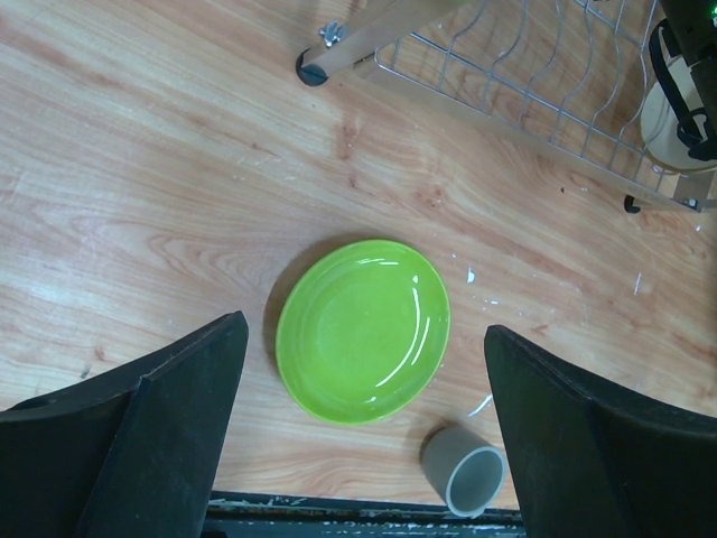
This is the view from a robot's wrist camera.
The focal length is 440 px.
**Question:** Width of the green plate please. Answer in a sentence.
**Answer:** I'd say 149 mm.

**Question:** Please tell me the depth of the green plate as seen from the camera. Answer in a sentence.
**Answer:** I'd say 352 mm.

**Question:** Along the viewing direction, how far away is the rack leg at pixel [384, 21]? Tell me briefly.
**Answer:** About 205 mm.

